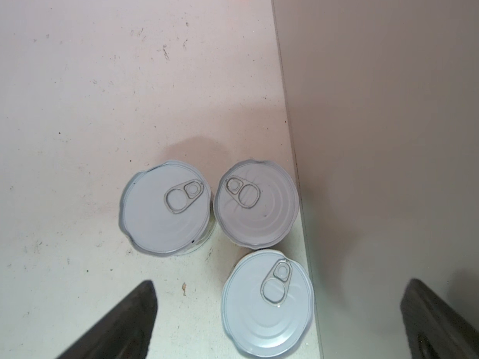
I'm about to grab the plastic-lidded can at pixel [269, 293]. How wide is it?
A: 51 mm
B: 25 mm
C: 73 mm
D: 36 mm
C
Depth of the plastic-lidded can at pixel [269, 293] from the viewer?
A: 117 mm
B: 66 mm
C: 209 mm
C
